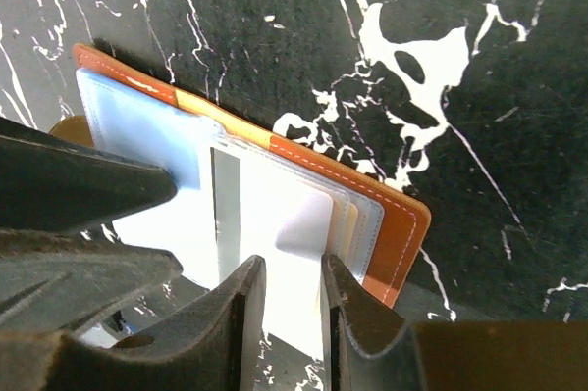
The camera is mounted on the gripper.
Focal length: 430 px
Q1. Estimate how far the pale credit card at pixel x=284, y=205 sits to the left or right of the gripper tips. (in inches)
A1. Left 0.1 in.

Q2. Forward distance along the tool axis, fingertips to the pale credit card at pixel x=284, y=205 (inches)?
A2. 0.8 in.

